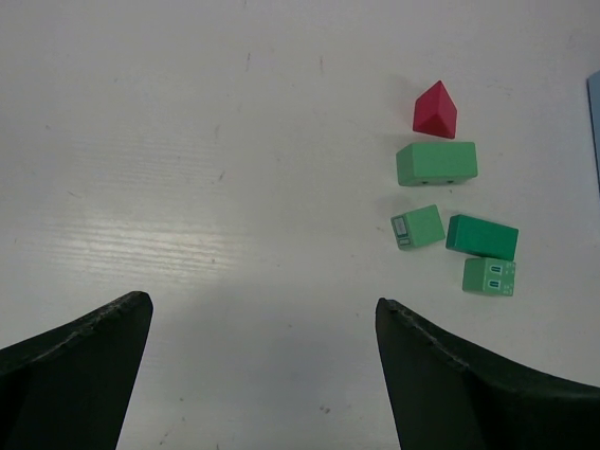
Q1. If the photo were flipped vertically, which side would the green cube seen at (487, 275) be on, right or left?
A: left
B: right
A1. B

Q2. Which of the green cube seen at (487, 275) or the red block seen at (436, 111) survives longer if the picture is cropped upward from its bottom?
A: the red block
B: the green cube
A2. A

